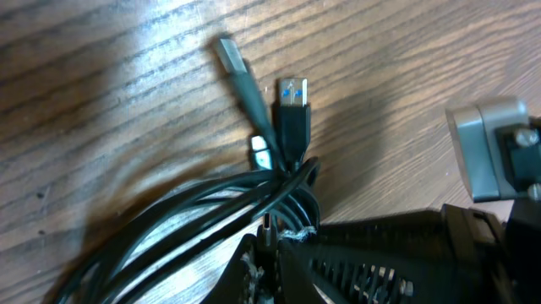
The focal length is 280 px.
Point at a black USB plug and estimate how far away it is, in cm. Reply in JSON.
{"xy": [293, 108], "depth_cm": 13.7}
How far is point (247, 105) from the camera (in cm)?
12.8
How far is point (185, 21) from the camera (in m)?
0.103
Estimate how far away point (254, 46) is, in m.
0.121
